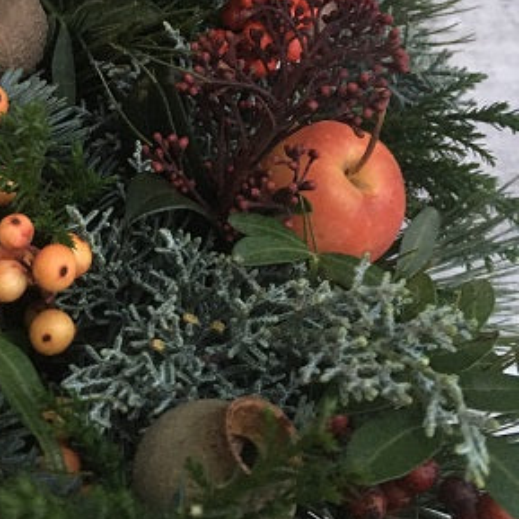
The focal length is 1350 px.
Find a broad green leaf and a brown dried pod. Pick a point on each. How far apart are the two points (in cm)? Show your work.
Broad green leaf: at (11, 383), depth: about 29.5 cm
Brown dried pod: at (214, 458), depth: about 31.6 cm
Gap across the image: about 5.1 cm
Depth gap = 31.6 - 29.5 = 2.1 cm
Straight-line distance = sqrt(gap across the image^2 + depth gap^2) = sqrt(5.1^2 + 2.1^2) = 5.5 cm
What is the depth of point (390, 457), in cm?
32.2
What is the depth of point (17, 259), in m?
0.346
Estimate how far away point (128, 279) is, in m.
0.377
